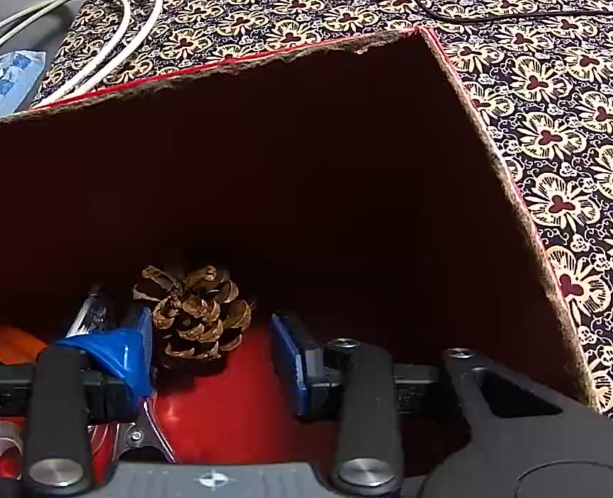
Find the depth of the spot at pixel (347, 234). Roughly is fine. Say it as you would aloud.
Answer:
twenty-one centimetres
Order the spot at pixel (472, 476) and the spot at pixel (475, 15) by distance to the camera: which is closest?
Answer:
the spot at pixel (472, 476)
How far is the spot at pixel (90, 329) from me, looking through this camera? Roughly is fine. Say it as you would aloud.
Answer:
twenty-one centimetres
